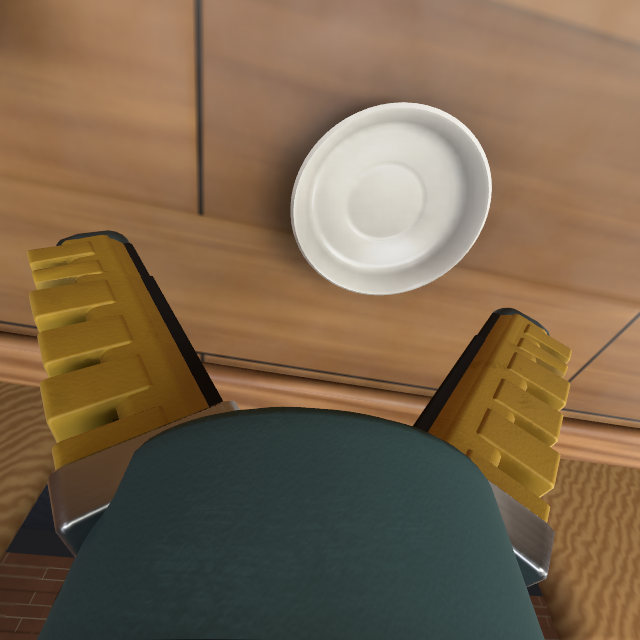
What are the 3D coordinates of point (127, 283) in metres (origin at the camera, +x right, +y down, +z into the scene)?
(-0.046, -0.009, 0.083)

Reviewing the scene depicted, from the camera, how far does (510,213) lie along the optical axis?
0.721ft

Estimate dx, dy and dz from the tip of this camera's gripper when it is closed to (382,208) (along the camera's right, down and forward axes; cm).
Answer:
(4.0, -6.4, 9.4)

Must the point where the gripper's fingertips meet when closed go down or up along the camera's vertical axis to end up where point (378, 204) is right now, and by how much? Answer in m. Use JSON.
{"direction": "up", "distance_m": 0.066}

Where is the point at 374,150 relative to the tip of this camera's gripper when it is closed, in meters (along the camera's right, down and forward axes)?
(0.031, -0.088, 0.071)

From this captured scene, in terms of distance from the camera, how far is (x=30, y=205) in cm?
22.3

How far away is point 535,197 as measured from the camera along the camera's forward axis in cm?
21.3

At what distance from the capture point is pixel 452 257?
0.214 meters

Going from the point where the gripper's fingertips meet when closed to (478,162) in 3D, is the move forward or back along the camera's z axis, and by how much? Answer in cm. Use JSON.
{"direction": "forward", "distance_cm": 5.9}

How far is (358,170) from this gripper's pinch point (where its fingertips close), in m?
0.115

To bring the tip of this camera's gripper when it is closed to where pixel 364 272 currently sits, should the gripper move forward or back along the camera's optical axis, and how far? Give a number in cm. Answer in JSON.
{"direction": "forward", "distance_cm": 11.5}

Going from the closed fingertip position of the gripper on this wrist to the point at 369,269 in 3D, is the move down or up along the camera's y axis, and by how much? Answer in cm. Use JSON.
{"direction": "up", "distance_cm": 3.0}

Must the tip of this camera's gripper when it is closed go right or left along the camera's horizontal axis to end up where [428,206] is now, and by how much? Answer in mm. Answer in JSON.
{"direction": "right", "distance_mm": 67}

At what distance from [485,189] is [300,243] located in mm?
104

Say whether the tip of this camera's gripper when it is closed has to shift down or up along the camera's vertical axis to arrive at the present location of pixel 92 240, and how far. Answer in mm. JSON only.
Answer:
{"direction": "up", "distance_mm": 18}

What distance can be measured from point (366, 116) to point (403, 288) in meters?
0.104

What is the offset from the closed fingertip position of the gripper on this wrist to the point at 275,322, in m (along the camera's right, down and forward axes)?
(-0.034, 0.006, 0.165)

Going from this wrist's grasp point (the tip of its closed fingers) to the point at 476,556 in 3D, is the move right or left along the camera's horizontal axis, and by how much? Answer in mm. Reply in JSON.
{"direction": "right", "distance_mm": 19}

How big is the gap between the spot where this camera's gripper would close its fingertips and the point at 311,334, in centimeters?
17.3

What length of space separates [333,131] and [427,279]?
0.105 m
